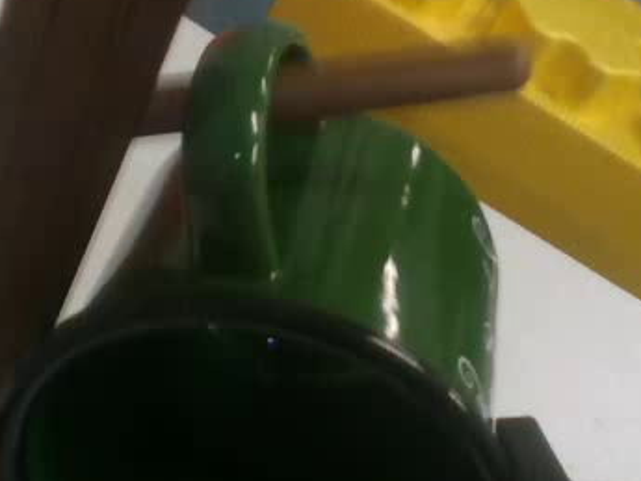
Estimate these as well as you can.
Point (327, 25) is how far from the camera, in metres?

Looking through the camera, point (327, 25) is about 1.006 metres away.

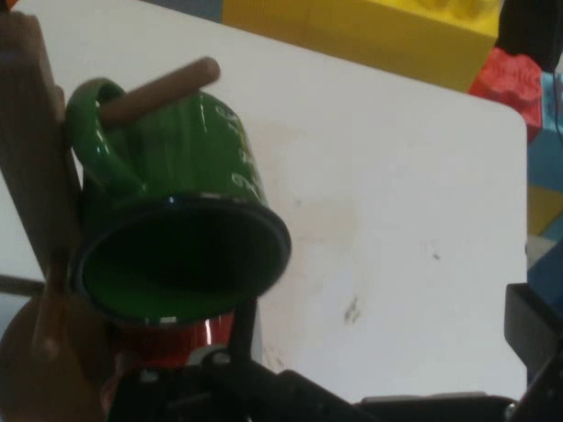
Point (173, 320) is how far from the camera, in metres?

Looking through the camera, point (173, 320) is about 0.243 metres away.

